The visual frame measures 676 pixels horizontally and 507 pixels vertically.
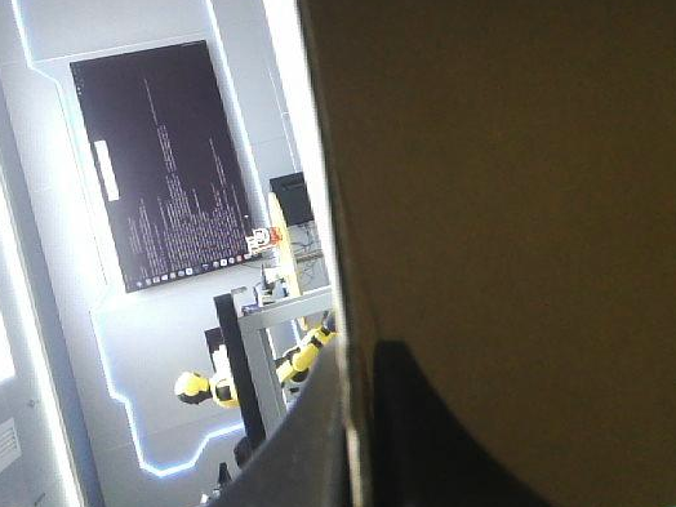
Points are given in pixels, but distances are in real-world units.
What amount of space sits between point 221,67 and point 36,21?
3.004 ft

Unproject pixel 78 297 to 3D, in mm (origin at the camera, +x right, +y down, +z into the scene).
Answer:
(-1314, 219, 3312)

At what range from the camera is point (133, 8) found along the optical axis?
3264 mm

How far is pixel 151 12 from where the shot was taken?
3277mm

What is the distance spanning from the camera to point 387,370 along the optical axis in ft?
0.336

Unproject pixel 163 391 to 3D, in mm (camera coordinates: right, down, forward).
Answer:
(-901, 711, 3384)

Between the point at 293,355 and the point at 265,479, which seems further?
the point at 293,355

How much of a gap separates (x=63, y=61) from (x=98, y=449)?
197.6 cm

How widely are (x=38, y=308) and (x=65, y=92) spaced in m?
1.084

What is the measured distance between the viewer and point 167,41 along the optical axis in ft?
10.803

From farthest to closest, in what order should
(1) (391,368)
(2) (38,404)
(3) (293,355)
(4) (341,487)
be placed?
(2) (38,404), (3) (293,355), (1) (391,368), (4) (341,487)

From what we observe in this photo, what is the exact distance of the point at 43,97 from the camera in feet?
10.604

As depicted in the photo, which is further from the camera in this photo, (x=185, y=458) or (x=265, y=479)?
(x=185, y=458)

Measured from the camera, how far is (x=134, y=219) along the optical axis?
3306 millimetres

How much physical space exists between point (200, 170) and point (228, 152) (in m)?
0.174

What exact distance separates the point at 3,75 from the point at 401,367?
3633mm

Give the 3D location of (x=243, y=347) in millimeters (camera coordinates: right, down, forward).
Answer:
(-207, 205, 1414)

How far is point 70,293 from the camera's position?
3.308 m

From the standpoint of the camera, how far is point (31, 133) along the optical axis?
10.618 feet

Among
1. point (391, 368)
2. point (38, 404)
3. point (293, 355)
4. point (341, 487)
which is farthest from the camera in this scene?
point (38, 404)

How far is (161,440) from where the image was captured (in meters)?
3.399

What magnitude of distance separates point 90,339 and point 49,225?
61.6 cm
